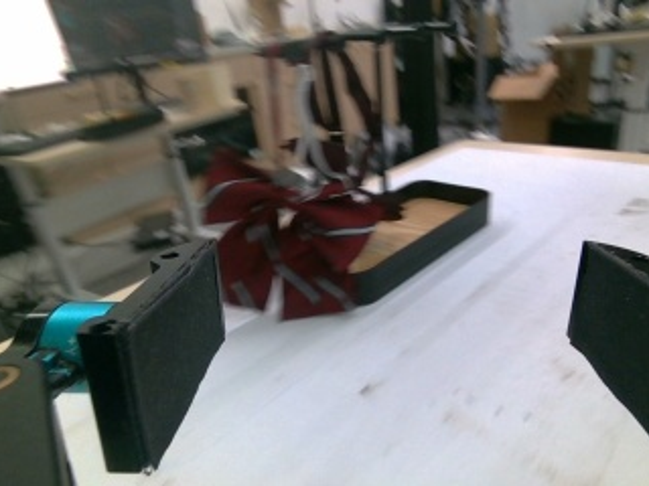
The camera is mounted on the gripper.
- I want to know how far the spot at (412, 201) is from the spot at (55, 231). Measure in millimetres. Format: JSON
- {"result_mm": 1574}
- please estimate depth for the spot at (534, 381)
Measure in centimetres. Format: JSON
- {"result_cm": 24.4}
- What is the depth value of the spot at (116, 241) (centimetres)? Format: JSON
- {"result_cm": 236.2}
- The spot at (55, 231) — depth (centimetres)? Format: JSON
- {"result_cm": 164.8}
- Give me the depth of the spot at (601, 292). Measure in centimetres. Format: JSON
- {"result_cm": 8.6}
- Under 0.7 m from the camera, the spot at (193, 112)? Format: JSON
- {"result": false}
